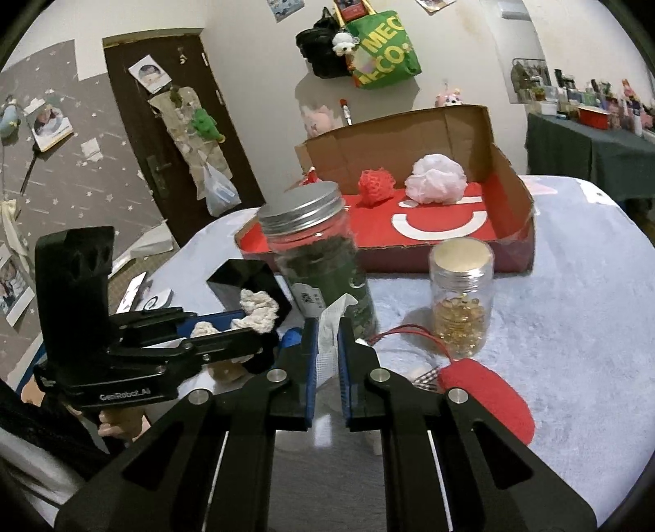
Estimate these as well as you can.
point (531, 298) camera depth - 0.161 m.
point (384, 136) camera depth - 0.405 m.
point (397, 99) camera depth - 1.100 m.
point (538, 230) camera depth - 0.220 m.
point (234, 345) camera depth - 0.145 m.
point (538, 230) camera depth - 0.219 m.
